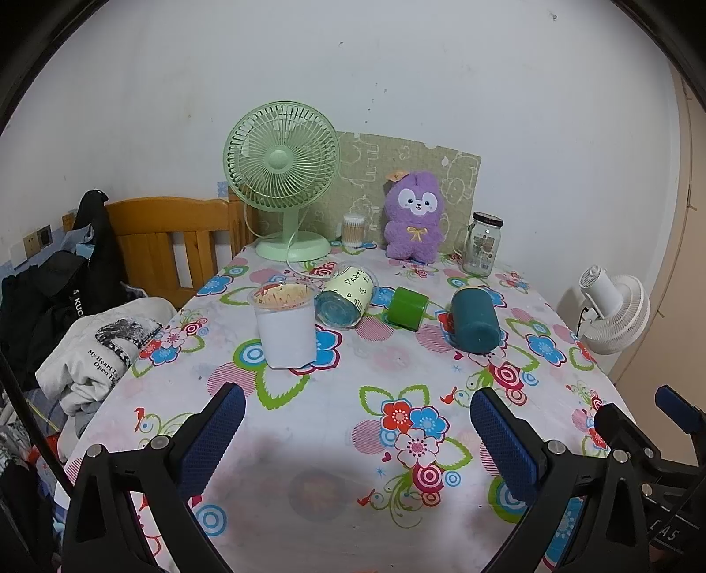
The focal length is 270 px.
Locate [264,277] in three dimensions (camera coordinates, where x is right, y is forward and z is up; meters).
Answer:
(-0.166, 0.478, 0.057)

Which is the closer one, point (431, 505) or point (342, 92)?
point (431, 505)

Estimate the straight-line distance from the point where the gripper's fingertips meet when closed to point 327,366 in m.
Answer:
0.177

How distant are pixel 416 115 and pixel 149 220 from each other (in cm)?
80.8

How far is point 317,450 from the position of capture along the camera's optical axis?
0.690 ft

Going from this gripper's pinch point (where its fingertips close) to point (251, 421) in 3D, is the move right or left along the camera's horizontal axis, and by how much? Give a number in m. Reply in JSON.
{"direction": "left", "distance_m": 0.097}

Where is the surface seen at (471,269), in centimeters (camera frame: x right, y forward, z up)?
(26.6, 58.1, 8.8)

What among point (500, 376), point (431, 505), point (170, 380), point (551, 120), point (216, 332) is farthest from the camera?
point (551, 120)

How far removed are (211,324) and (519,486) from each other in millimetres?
380

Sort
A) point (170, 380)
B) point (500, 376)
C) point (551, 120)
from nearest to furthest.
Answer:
point (170, 380) < point (500, 376) < point (551, 120)

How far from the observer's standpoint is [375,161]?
1.950 ft

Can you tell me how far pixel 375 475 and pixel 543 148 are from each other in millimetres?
847

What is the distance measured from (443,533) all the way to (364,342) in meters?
0.244

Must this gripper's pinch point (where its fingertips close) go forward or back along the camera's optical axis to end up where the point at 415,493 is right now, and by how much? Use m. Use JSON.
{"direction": "forward", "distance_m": 0.048}

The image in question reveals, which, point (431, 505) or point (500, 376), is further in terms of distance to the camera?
point (500, 376)

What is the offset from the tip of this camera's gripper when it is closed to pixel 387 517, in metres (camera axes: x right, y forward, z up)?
(0.025, 0.030, -0.125)

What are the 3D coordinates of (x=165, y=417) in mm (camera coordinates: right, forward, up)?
(-189, 205, -109)

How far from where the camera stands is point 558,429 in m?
0.225

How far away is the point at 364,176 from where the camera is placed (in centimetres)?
61.6

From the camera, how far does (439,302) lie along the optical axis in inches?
18.10

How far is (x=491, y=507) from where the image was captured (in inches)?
6.31

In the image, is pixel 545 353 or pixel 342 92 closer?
pixel 545 353

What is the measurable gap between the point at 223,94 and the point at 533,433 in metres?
0.837

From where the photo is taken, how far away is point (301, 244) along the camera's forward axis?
579 mm

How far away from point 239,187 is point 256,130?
114 millimetres

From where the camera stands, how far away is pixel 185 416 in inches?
8.34

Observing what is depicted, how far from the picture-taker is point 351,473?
19.3 cm
